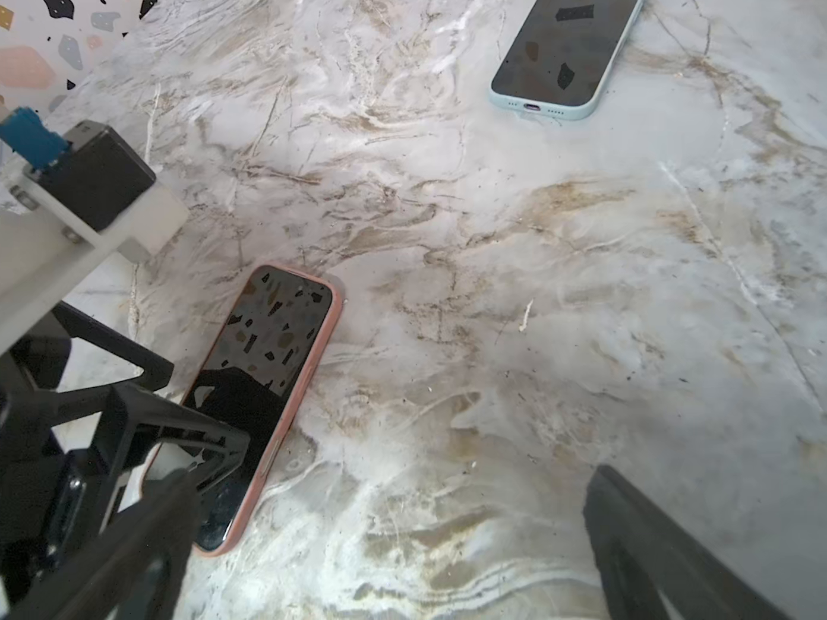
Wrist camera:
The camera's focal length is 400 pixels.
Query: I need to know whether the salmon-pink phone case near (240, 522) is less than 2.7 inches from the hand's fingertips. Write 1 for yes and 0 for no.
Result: 0
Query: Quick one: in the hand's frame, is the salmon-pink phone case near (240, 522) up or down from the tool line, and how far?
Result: down by 4.8 inches
